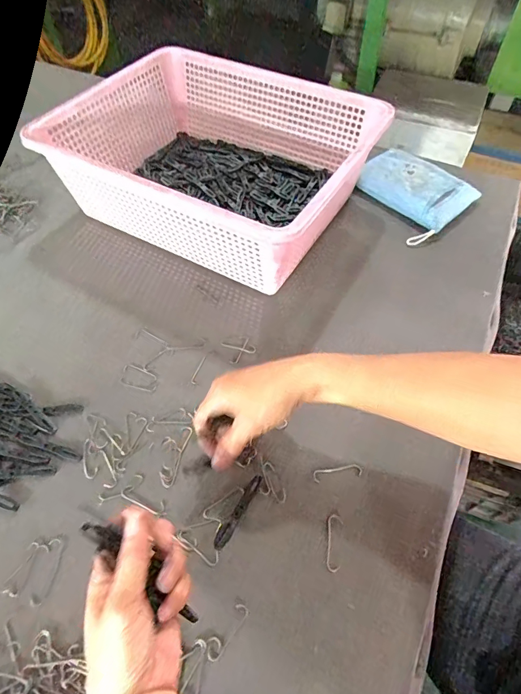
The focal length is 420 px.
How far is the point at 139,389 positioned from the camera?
0.444 m

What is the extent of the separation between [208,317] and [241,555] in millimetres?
262

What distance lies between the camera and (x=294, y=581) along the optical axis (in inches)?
13.52

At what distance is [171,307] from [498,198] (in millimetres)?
523

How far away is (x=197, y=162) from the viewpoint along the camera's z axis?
25.90 inches

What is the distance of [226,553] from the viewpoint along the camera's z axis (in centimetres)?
35.4

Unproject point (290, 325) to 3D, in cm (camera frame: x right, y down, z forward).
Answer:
(3.6, -2.6, 49.3)

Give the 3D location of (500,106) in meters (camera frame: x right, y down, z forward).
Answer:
(0.964, -0.964, 1.673)

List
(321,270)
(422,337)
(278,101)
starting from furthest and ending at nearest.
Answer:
(278,101) → (321,270) → (422,337)

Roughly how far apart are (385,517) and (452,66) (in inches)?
71.54

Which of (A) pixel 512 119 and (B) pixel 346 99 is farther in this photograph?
(A) pixel 512 119

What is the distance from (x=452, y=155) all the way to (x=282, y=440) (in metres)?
1.484

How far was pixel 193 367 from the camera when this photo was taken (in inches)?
18.21

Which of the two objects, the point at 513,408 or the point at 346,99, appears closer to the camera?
the point at 513,408

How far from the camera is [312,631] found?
325 millimetres

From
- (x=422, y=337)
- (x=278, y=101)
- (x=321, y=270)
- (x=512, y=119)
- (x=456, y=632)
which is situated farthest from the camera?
(x=512, y=119)

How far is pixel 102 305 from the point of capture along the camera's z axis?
0.515 metres

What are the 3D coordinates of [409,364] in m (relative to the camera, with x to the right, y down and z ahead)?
(0.115, 0.014, 0.322)

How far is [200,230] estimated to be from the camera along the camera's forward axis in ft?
1.565

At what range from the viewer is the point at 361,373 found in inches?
12.91

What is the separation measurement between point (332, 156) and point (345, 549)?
1.745 ft

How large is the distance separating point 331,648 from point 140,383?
0.966ft

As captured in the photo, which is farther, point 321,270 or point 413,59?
point 413,59
